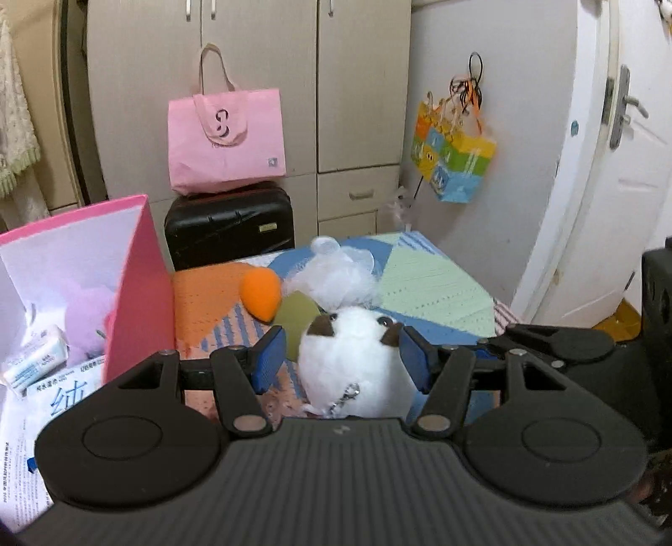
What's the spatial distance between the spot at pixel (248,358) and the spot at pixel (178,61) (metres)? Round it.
0.91 m
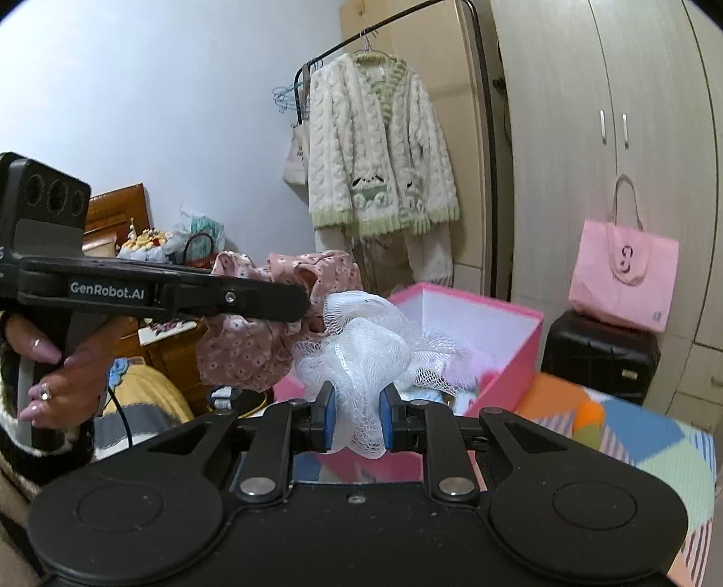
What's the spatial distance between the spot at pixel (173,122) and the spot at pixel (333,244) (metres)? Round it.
0.93 m
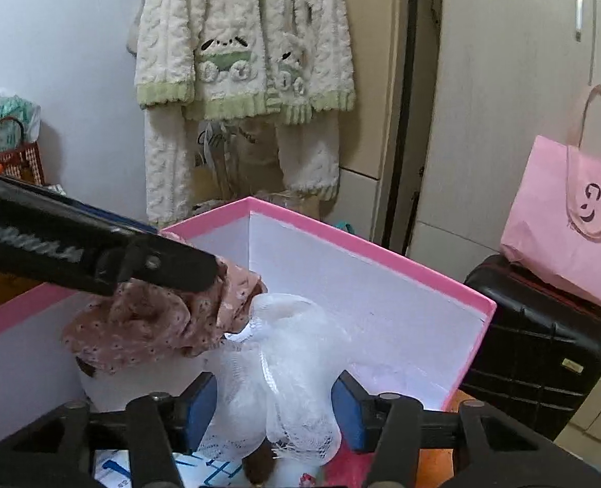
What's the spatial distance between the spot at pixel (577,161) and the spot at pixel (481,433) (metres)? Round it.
0.77 m
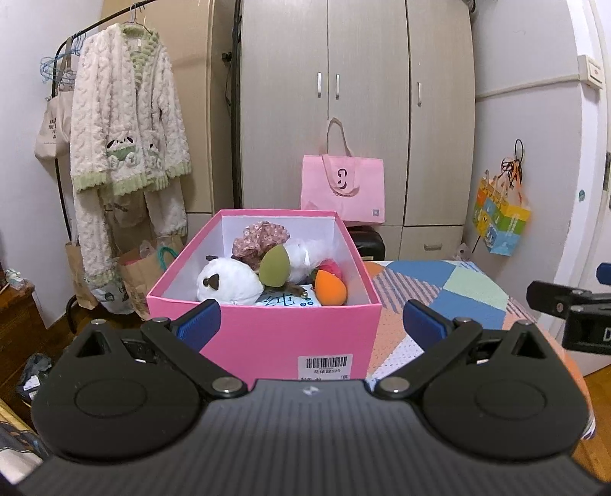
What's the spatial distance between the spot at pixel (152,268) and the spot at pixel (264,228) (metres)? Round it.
0.84 m
